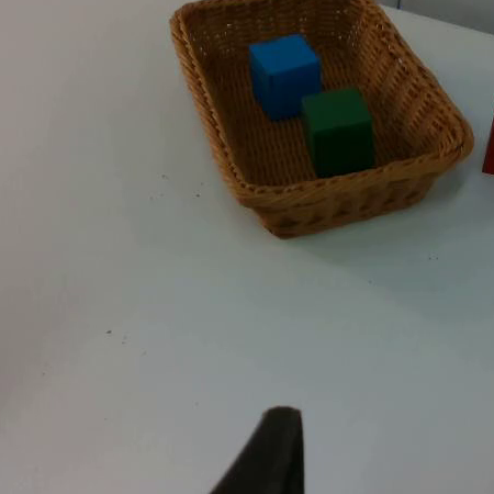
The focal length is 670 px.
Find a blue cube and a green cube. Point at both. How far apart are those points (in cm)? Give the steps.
Blue cube: pixel (284, 67), depth ≈ 57.8 cm
Green cube: pixel (336, 114), depth ≈ 53.5 cm
Difference across the image ≈ 6.7 cm
Depth difference = 57.8 − 53.5 = 4.3 cm
Straight-line distance = √(difference across the image² + depth difference²) = √(6.7² + 4.3²) = 8.0 cm
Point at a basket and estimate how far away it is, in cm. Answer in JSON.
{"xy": [424, 136], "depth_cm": 56.2}
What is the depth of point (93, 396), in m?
0.439
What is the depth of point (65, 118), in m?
0.630
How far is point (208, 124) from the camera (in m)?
0.524
